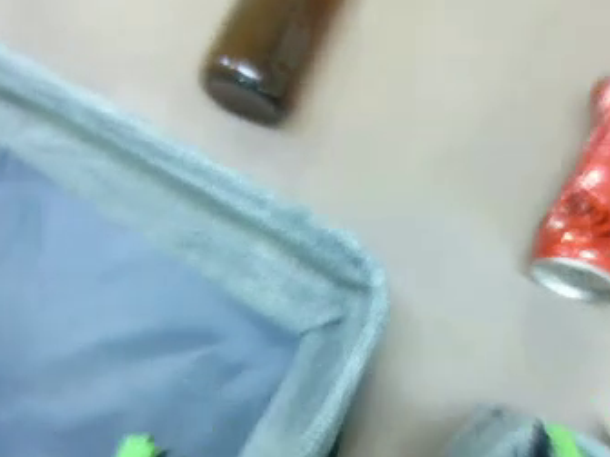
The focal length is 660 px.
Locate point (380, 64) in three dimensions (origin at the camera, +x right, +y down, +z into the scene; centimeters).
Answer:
(4.4, -9.7, 37.7)

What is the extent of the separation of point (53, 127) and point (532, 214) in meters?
0.271

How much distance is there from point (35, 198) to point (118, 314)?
8.6cm

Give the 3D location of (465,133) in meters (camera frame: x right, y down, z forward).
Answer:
(0.091, -0.055, 0.366)

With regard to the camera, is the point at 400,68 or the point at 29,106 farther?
the point at 400,68

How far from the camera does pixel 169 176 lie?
0.301 metres

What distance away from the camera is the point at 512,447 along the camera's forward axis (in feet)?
0.805

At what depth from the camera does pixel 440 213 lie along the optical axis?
0.357m

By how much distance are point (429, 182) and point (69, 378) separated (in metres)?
0.226

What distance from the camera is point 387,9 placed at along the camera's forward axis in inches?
15.15

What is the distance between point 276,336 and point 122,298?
8.7 cm

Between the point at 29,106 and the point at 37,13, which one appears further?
the point at 37,13

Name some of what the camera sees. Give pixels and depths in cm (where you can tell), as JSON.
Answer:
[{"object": "basket", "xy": [469, 445]}, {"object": "red can", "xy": [601, 191], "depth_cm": 31.9}, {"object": "table", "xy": [438, 40], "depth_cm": 38.0}]

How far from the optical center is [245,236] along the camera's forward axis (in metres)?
0.327

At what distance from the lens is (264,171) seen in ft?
1.197

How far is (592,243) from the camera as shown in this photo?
0.309 metres

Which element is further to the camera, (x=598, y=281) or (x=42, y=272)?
(x=42, y=272)

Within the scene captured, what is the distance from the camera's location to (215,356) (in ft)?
1.110
